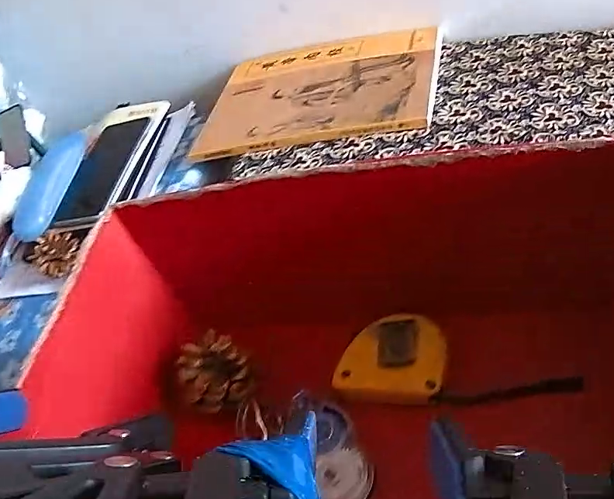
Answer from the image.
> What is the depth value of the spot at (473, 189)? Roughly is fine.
Approximately 27cm.
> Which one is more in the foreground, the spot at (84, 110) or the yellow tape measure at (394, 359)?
The yellow tape measure at (394, 359) is closer.
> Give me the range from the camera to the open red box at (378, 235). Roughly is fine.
It's 30cm away.
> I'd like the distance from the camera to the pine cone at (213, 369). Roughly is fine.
I'd say 34cm.
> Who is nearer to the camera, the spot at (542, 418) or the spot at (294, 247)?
The spot at (542, 418).
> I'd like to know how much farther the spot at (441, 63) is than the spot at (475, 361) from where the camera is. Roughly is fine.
The spot at (441, 63) is farther by 25cm.
